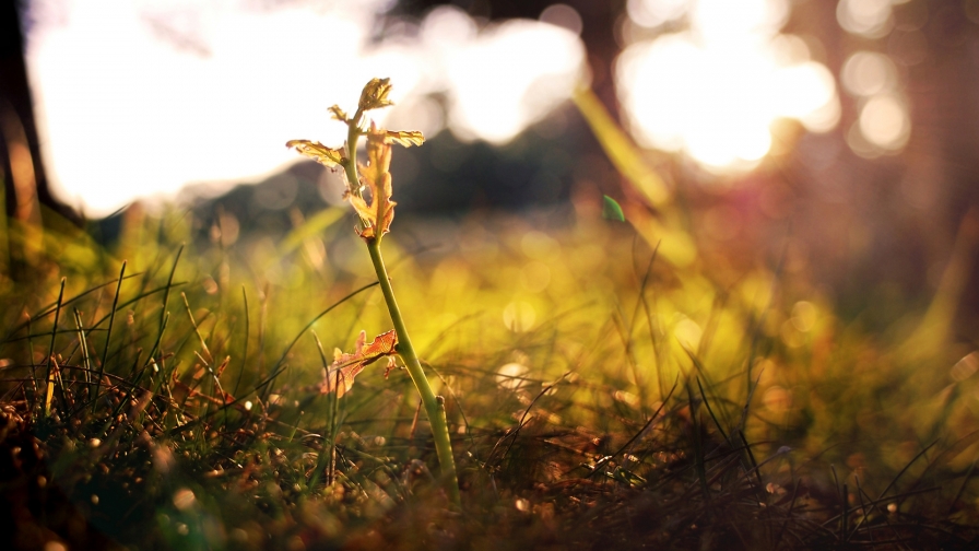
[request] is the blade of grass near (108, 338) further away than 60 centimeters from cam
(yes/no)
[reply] no
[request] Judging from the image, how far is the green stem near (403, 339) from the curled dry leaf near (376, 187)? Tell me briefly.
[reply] About 4.4 centimeters apart.
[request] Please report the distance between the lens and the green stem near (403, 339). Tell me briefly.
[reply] Estimated at 23.0 centimeters.
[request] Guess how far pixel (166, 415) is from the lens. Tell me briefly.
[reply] It's roughly 26.1 centimeters from the lens.
